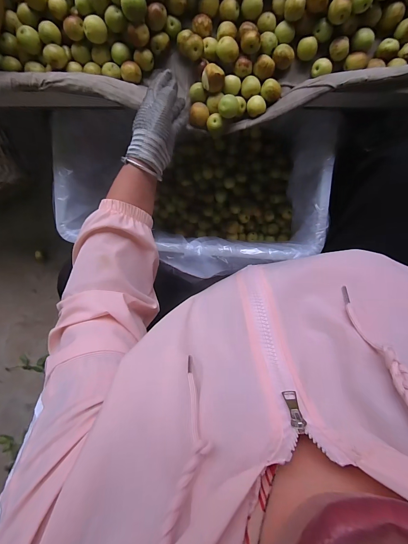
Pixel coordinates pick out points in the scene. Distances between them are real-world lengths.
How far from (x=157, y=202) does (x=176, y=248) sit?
1.063 feet

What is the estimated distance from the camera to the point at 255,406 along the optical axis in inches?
8.01

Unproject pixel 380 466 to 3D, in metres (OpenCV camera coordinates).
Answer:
(0.097, 0.106, 0.155)

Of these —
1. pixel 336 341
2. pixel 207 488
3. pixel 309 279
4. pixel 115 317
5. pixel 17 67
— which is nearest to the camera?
pixel 207 488

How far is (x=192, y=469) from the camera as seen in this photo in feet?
0.540

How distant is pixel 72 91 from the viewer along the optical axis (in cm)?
44.2

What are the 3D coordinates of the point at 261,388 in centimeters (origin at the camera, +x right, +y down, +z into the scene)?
(4.4, 8.8, 21.3)

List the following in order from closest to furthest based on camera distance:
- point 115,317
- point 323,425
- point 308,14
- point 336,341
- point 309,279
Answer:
point 323,425 → point 336,341 → point 309,279 → point 115,317 → point 308,14

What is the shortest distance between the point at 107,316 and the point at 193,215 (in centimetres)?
49.8

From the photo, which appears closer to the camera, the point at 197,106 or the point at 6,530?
the point at 6,530

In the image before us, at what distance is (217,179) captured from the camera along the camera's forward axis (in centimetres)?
75.9

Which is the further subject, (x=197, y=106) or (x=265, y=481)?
(x=197, y=106)

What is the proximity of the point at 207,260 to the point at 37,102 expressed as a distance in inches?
15.90

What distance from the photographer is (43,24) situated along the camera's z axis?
434 mm

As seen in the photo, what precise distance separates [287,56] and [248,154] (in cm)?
31.5

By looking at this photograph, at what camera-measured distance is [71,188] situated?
0.610 meters

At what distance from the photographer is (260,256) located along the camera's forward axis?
1.894 ft

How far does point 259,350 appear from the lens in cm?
23.7

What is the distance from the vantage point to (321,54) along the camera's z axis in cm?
45.7

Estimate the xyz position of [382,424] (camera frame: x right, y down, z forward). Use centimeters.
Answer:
(11.3, 9.6, 17.7)

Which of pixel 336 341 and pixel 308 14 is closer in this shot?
pixel 336 341

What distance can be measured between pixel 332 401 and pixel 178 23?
1.881 feet

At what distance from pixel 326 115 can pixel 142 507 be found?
2.130 feet
